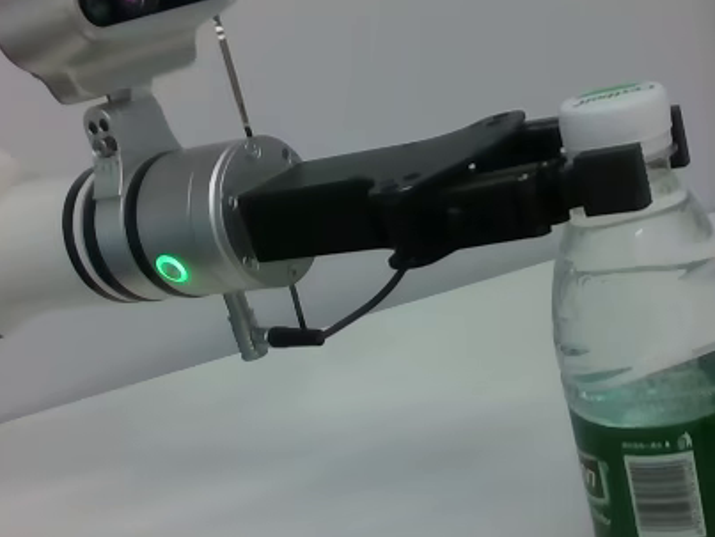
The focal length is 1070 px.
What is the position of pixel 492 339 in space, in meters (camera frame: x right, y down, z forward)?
(0.088, 0.046, 0.694)

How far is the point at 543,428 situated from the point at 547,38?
32.7 cm

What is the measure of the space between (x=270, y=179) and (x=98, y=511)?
28.7 cm

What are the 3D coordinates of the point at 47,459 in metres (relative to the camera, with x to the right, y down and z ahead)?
(-0.193, 0.120, 0.680)

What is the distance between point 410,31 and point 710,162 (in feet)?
0.826

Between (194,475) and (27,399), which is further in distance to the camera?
(27,399)

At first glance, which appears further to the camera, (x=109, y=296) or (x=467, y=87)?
(x=467, y=87)

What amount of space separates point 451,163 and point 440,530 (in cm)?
22.0

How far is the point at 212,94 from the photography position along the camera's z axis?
754 millimetres

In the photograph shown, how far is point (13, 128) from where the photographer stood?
0.723 meters

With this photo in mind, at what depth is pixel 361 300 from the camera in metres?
0.814

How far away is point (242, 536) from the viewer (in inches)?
21.00

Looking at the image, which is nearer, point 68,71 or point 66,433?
point 68,71

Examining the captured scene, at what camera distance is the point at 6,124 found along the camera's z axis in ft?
2.367

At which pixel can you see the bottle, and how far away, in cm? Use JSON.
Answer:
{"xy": [662, 454], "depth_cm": 34.1}

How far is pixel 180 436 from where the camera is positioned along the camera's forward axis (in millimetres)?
666

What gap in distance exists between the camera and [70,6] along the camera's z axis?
0.371 meters

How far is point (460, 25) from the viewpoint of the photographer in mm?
764
